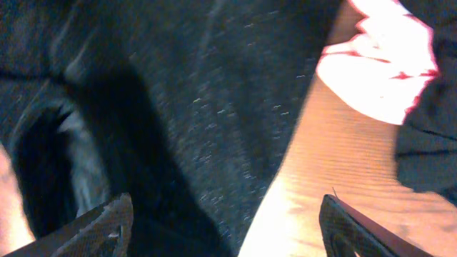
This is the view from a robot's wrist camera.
Direction to move the gripper sideways, toward the black fabric seen at [425, 150]: right.
The black glittery garment seen at [154, 86], as compared with the black fabric seen at [425, 150], is found further to the left in the image.
The answer for where the black glittery garment seen at [154, 86] is vertically in the image relative to the black fabric seen at [425, 150] is up.
